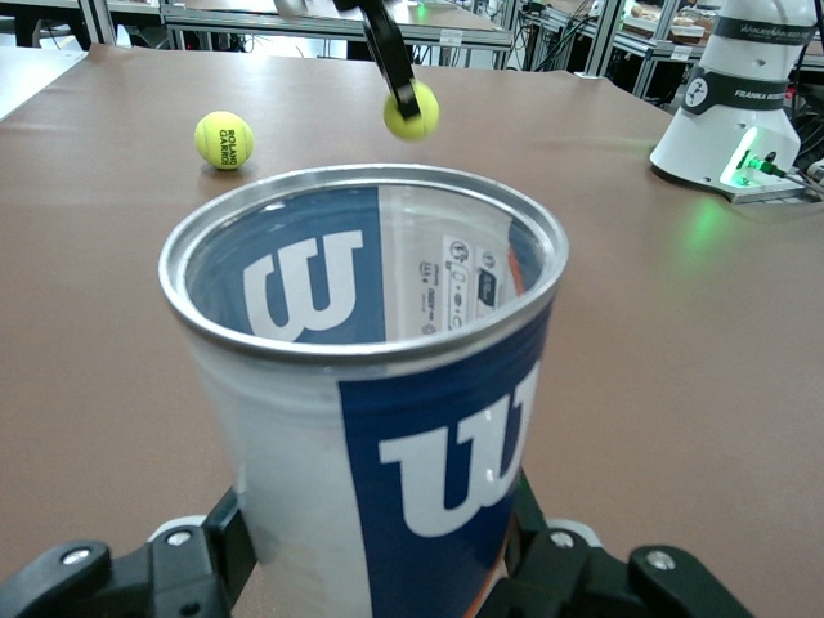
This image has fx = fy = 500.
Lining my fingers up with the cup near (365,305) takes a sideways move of 0.5 centimeters to the left.
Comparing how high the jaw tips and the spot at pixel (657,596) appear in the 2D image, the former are higher.
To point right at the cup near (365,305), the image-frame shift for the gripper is up.
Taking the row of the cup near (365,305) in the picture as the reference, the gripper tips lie below it.
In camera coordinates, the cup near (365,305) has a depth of 15.4 centimeters.
